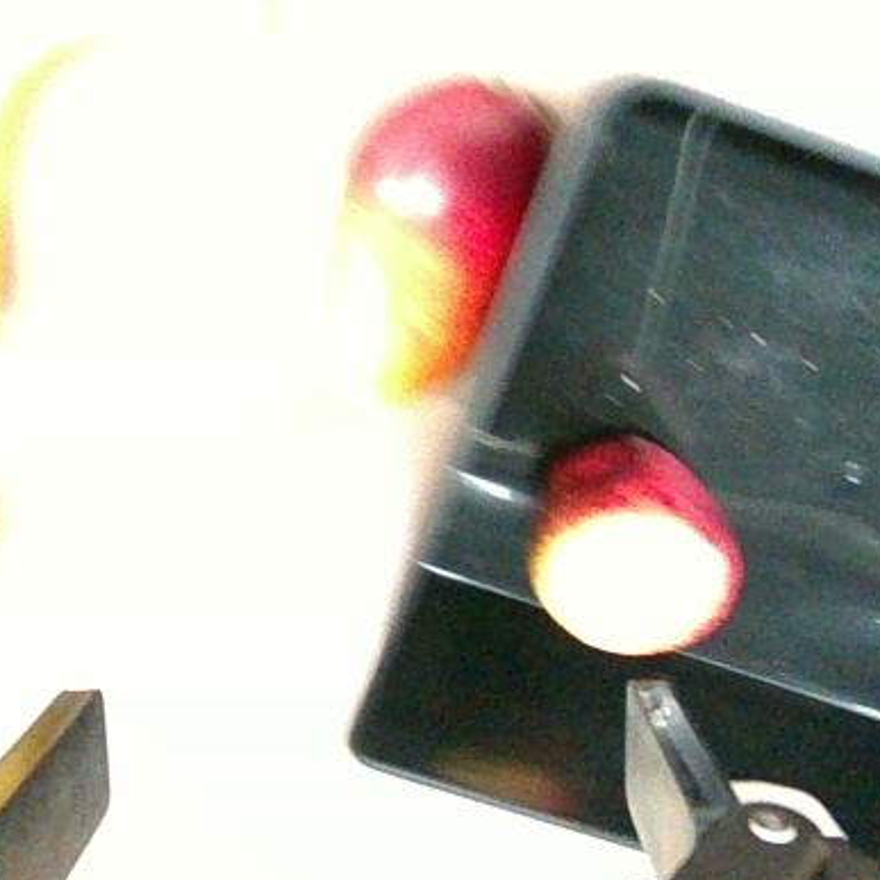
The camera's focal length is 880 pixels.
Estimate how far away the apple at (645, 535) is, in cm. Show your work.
True span ≈ 7.1 cm
Endpoints: (558, 624), (699, 482)
Apparent span = √((699 - 558)² + (624 - 482)²) = 200 px
Depth = focal length × true span / apparent span = 880 × 7.1 / 200 = 31.2 cm
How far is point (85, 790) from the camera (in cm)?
14.1
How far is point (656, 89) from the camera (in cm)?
20.9
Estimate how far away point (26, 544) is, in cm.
40.4
